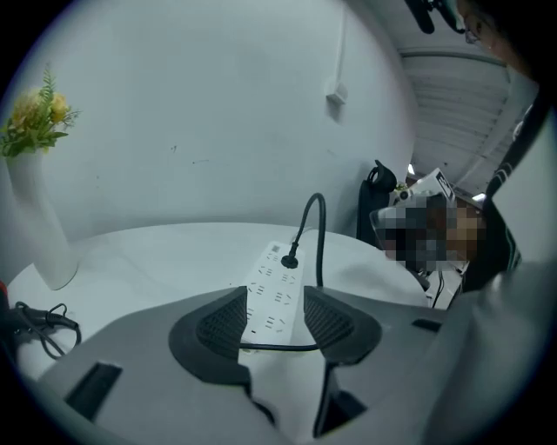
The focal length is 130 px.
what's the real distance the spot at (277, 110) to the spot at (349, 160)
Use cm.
Somewhere around 47.6 cm.
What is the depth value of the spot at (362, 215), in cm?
Looks like 66.0 cm.
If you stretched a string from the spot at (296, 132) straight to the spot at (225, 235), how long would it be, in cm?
The distance is about 43.0 cm.
